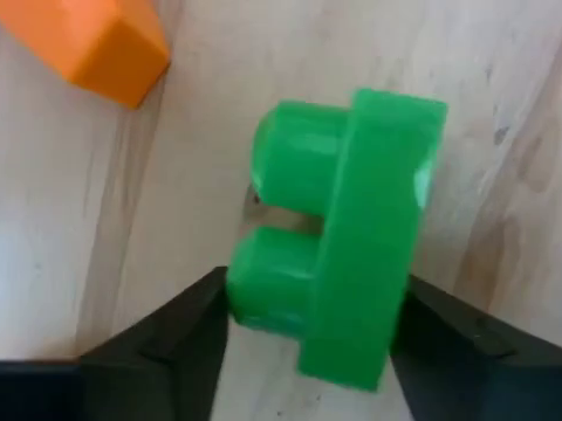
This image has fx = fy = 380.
Cropping away the upper part of the picture bit by bit, which of the green two-stud plastic block seen at (344, 234) or the orange block seen at (80, 42) is the last to remain?

the green two-stud plastic block

If I stand where the camera is, which way do I move my hand to go from the orange block seen at (80, 42) to the green two-stud plastic block seen at (344, 234), right or left?

right

If the green two-stud plastic block seen at (344, 234) were stacked directly on top of the orange block seen at (80, 42), which way would the green two-stud plastic block seen at (344, 234) have to shift sideways in the image: right or left?

left

